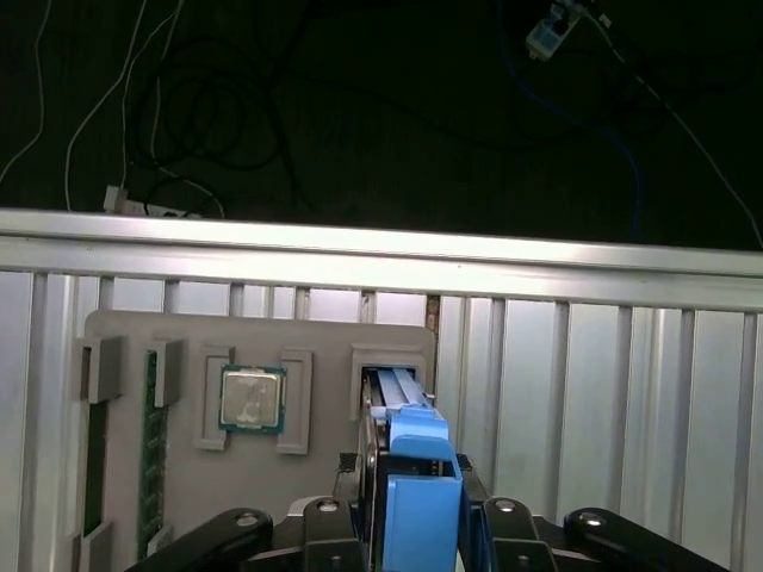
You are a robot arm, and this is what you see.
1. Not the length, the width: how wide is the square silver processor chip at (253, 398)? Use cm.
Around 3.6 cm, I'd say.
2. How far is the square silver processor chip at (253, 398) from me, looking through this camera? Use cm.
I'd say 26.5 cm.
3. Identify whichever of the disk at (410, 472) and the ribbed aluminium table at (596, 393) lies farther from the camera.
That would be the ribbed aluminium table.
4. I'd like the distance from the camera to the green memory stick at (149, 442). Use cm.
Its depth is about 25.6 cm.
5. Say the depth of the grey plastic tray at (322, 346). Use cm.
Estimated at 27.8 cm.
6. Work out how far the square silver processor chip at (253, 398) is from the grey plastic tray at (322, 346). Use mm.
Around 49 mm, point to point.
